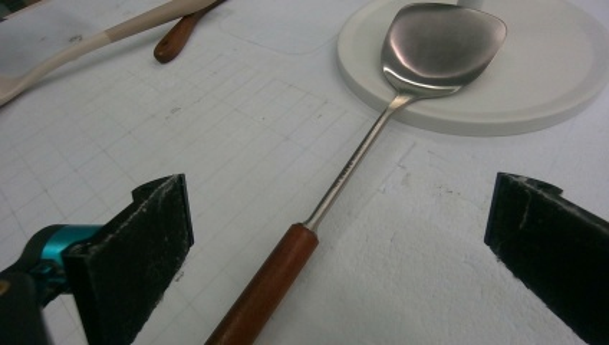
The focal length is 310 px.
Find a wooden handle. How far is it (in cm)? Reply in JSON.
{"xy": [246, 318], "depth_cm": 14.0}
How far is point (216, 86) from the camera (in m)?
0.284
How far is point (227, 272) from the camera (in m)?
0.175
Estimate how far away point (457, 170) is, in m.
0.196
